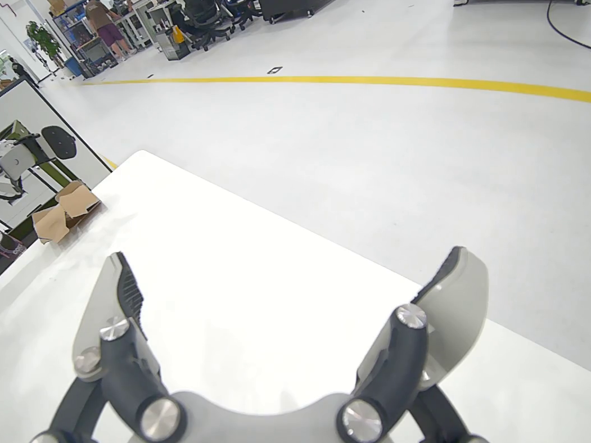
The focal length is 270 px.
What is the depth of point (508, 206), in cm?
91.7
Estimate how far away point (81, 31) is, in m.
3.240
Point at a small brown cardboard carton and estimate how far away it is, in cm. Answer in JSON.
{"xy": [76, 200], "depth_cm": 57.5}
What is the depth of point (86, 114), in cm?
279.8
